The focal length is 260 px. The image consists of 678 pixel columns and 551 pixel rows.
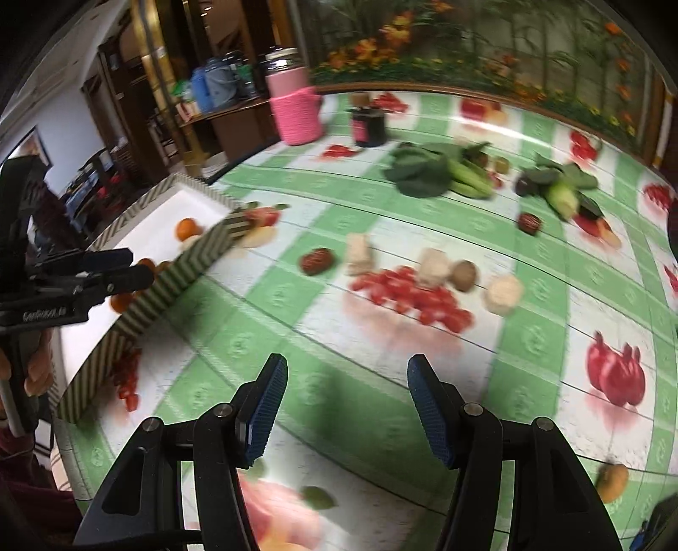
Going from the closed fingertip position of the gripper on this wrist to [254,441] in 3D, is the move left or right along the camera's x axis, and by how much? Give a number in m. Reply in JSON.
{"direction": "left", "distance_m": 0.030}

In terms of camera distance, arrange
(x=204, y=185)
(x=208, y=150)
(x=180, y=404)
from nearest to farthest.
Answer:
(x=180, y=404), (x=204, y=185), (x=208, y=150)

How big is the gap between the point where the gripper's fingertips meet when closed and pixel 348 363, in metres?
0.038

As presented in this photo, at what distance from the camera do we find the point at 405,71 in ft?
2.747

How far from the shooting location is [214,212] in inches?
11.62

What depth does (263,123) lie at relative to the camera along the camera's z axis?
1.179 m

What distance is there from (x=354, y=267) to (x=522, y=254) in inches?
6.17

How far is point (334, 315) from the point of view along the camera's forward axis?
0.189 metres

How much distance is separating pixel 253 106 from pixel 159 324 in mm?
1380

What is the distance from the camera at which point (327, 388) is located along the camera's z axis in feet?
0.515

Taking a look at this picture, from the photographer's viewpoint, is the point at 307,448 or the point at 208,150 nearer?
the point at 307,448

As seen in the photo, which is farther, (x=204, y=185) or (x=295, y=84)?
(x=295, y=84)

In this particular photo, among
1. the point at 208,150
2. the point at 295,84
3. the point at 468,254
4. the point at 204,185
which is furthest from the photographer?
the point at 208,150

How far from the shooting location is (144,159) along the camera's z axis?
239.6cm

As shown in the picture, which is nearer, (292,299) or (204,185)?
(292,299)

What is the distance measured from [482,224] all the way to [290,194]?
22.4cm

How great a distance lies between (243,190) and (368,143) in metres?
0.204

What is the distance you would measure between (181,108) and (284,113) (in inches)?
69.23

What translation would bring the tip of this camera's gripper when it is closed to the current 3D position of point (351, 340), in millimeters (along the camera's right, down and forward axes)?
(3, -4, 47)

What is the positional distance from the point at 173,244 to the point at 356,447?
0.302 metres

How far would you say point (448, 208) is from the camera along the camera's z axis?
0.810 feet

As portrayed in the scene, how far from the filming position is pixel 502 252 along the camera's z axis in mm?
202

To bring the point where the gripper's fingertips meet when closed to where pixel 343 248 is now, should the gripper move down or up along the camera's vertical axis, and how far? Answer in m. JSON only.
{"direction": "up", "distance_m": 0.075}

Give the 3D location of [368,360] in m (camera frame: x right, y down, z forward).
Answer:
(0.015, 0.044, 0.165)

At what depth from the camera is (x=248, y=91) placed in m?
1.146

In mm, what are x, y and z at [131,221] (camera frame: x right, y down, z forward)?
(-342, -112, 302)

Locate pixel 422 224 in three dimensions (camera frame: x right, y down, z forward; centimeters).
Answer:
(7.3, -6.5, 23.7)
